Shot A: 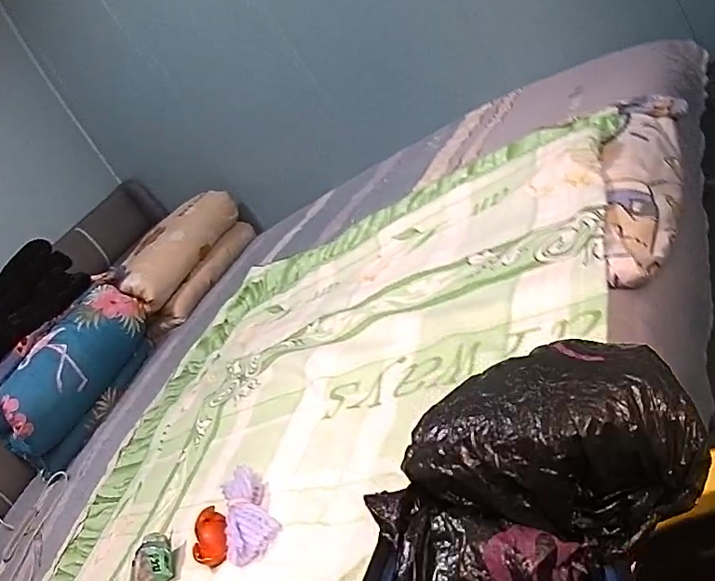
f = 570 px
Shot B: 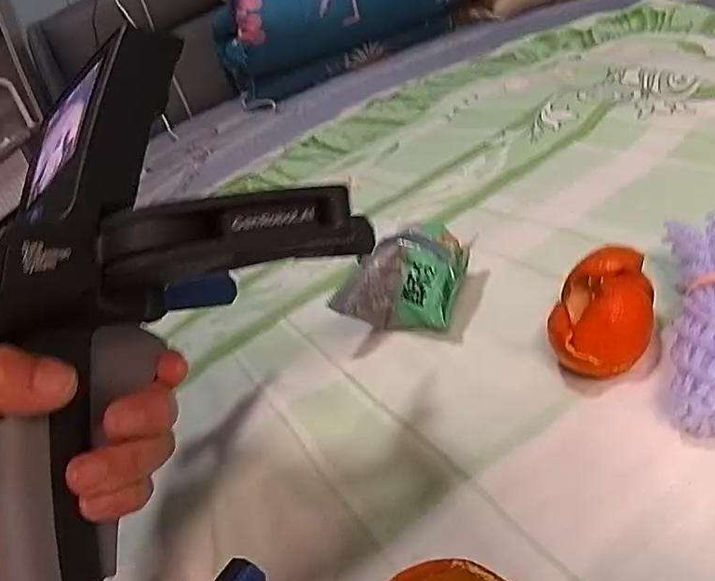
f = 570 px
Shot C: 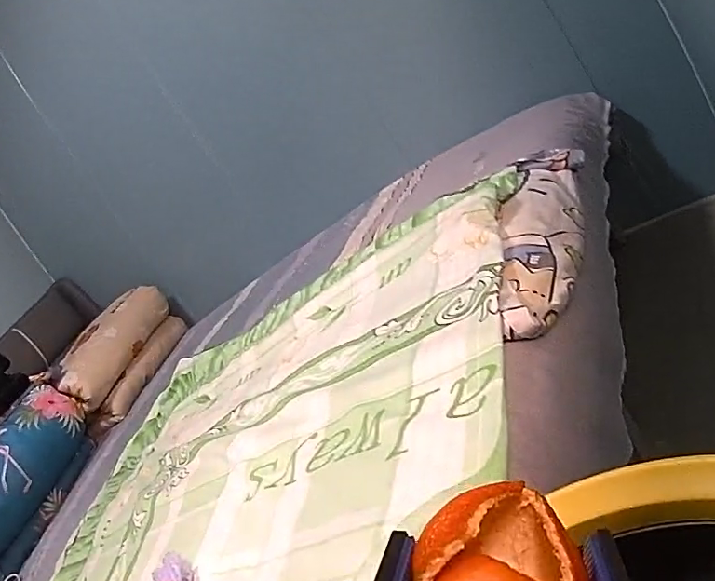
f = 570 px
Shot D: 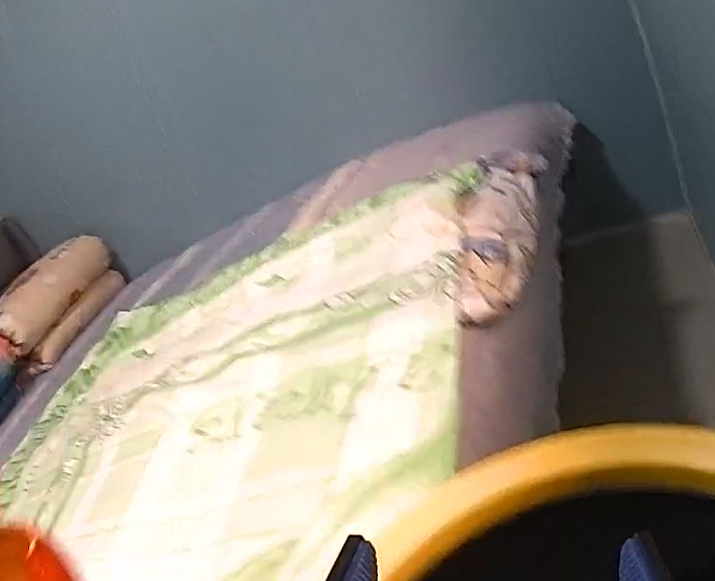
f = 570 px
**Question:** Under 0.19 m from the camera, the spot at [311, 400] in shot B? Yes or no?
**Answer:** No

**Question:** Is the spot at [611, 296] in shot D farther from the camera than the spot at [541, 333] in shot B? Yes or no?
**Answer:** Yes

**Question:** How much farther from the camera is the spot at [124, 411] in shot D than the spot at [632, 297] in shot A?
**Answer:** 0.39 m

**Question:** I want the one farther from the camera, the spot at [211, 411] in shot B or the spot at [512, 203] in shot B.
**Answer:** The spot at [512, 203] in shot B

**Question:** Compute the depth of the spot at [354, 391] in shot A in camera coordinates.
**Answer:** Approx. 0.65 m

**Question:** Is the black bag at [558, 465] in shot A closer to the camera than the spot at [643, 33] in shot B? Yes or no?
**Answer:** Yes

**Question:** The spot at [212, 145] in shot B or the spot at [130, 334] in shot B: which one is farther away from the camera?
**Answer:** The spot at [212, 145] in shot B

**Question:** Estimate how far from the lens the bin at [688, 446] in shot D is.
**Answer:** Approx. 0.21 m

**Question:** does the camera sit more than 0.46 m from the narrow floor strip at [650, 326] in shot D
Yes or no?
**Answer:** Yes

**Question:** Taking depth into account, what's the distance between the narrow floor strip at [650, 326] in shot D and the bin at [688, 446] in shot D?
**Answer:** Approx. 1.06 m

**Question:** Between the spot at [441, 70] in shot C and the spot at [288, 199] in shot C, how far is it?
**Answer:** Approx. 0.69 m

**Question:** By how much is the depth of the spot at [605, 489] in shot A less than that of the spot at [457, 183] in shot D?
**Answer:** 0.76 m

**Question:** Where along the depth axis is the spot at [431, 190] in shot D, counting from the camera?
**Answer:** Approx. 0.85 m

